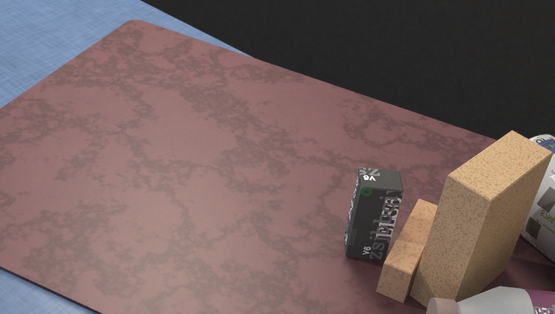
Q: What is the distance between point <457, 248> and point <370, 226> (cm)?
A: 7.2
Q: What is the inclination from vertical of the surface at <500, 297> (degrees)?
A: 62
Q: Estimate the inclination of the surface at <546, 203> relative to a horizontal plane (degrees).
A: 62
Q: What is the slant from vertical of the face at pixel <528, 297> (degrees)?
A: 81
